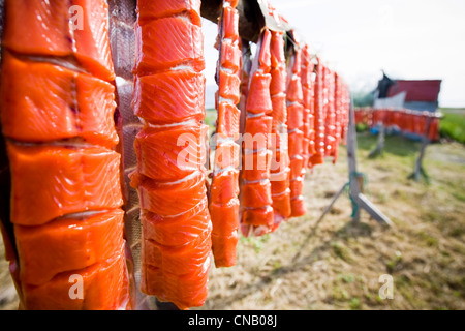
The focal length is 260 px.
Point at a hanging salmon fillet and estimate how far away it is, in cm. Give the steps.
Location: (257, 145)
Edges: (255, 234), (266, 29)
Apparent span = √((266 − 255)² + (234 − 29)²) = 205 px
Actual span ≈ 43.0 cm
Distance = focal length × actual span / apparent span = 260 × 43.0 / 205 = 54.5 cm
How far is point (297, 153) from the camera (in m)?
0.633
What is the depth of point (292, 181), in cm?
64.2
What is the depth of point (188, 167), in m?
0.405
